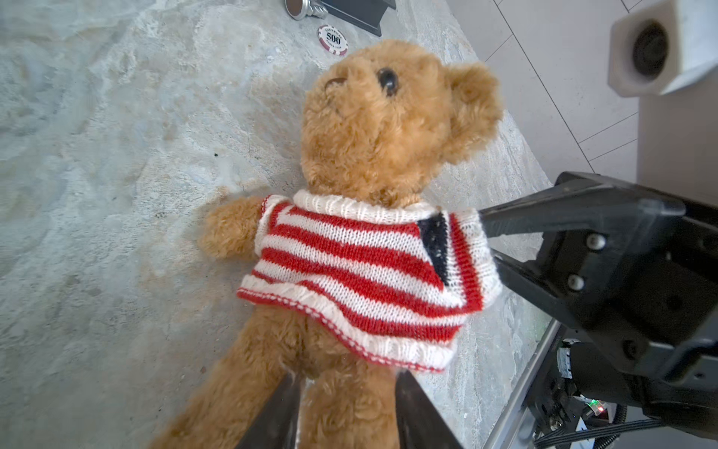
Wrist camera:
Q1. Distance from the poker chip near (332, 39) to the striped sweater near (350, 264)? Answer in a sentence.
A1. The vector from the striped sweater near (350, 264) to the poker chip near (332, 39) has a length of 309 mm.

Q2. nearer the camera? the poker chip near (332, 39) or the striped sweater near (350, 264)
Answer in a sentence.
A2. Of the poker chip near (332, 39) and the striped sweater near (350, 264), the camera is closer to the striped sweater.

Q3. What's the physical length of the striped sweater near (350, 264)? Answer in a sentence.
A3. The overall length of the striped sweater near (350, 264) works out to 135 mm.

